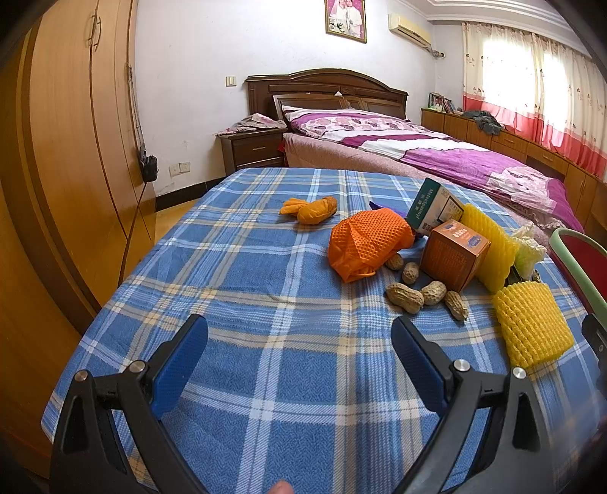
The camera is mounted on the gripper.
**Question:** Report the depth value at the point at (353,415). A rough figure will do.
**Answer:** It's about 10 centimeters away.

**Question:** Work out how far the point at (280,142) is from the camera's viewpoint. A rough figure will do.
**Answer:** About 165 centimeters.

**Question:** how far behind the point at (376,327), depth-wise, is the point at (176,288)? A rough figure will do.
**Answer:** The point at (176,288) is farther by 3 centimeters.

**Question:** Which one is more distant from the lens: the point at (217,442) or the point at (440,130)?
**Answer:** Looks like the point at (440,130).

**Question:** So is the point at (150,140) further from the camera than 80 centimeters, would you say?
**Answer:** Yes.

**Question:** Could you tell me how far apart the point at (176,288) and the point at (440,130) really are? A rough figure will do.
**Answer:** approx 365 centimeters

